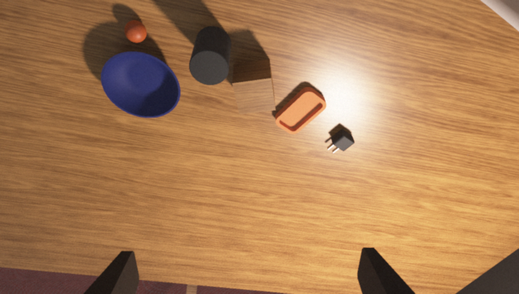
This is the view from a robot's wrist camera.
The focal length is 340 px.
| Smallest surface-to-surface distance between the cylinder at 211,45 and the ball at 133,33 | 6.3 cm |
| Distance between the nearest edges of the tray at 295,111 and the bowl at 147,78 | 15.3 cm |
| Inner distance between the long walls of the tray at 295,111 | 3.6 cm |
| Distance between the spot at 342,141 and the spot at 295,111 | 9.7 cm |
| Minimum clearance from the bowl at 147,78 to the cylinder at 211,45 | 3.7 cm |
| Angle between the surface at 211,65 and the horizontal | 0 degrees |
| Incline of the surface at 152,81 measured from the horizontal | 0 degrees |
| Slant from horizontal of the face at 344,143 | 0 degrees |
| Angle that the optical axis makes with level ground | 48 degrees |
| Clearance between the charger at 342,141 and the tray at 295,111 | 5.8 cm |
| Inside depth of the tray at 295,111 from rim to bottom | 0.8 cm |
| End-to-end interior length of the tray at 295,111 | 7.0 cm |
